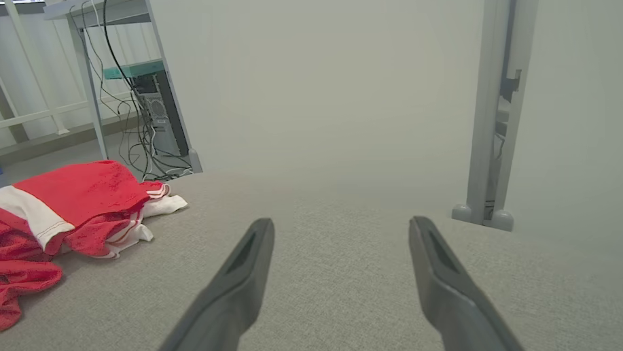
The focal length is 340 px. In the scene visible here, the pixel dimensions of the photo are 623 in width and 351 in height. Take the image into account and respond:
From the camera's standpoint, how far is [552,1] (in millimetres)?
466

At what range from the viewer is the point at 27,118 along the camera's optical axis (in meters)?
2.120

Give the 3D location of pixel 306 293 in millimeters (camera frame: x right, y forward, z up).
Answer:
(-5, 292, -105)

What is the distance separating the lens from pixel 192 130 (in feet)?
3.836

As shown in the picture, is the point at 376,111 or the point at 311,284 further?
the point at 376,111

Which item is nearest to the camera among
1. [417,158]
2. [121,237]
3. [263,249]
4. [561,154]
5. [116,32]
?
[263,249]

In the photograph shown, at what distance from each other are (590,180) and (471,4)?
345 mm

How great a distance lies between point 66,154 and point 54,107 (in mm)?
337

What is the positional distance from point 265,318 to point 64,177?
353 millimetres

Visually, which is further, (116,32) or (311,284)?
(116,32)

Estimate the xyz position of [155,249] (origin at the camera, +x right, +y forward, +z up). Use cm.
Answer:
(-18.2, 39.7, -8.8)

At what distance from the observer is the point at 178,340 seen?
0.064 metres

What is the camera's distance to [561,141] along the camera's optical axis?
516 millimetres

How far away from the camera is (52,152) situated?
7.256ft

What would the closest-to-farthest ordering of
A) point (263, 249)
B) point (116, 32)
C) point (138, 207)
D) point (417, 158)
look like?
point (263, 249), point (138, 207), point (417, 158), point (116, 32)

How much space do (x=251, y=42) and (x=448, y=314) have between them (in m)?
0.874

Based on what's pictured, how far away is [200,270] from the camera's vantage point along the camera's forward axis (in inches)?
13.61

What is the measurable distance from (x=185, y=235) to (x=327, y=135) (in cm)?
47.1

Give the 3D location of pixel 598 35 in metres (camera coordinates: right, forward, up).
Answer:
(0.403, 0.443, 0.199)

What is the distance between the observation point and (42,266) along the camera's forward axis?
364 mm

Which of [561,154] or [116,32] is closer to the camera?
[561,154]

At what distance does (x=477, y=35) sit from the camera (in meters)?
0.537

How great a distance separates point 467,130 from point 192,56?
79.5cm
